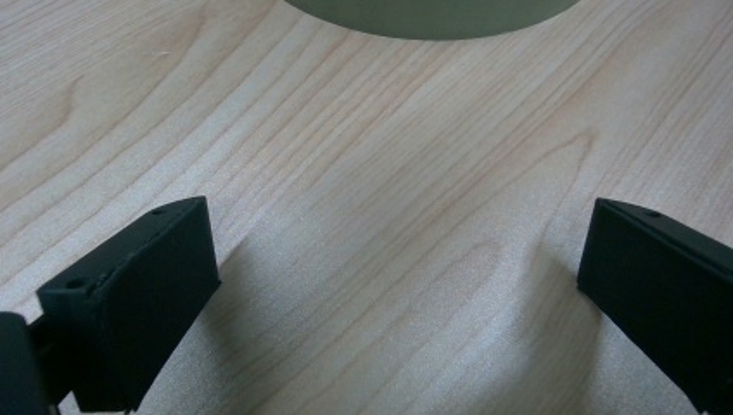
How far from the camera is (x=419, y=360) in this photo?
0.089 meters

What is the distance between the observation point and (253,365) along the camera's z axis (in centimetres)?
8.8

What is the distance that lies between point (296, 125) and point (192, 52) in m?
0.049

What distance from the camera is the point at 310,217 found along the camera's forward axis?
10.4 centimetres

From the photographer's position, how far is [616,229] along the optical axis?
7.4cm

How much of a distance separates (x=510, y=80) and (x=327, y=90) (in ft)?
0.199

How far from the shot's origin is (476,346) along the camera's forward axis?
90 millimetres

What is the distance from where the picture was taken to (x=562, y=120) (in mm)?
117

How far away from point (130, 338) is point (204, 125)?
74 millimetres

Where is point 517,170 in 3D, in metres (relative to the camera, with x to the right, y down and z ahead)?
(0.044, -0.011, 0.110)

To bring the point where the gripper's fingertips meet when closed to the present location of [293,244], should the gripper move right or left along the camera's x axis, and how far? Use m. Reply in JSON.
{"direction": "left", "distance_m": 0.029}

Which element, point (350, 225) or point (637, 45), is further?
point (637, 45)

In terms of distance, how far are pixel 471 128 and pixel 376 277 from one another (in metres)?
0.055

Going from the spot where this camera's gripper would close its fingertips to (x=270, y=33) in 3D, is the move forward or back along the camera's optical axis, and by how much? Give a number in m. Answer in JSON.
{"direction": "forward", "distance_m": 0.018}

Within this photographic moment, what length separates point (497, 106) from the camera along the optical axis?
0.119 m

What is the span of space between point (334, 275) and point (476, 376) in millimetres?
42

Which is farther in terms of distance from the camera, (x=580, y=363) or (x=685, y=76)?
(x=685, y=76)

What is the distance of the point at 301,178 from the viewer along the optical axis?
108 millimetres

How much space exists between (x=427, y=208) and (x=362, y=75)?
52 millimetres

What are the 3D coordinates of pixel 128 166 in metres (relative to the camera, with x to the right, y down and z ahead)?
(-0.070, -0.012, 0.110)

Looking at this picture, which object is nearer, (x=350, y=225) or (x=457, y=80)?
(x=350, y=225)

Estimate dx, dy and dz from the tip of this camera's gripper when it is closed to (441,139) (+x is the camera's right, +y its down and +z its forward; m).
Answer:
(0.013, -0.028, 0.001)

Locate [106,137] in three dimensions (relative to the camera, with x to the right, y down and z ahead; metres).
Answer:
(-0.080, -0.022, 0.114)

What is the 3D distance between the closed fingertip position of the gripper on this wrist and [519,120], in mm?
52

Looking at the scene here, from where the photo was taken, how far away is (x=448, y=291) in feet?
0.313
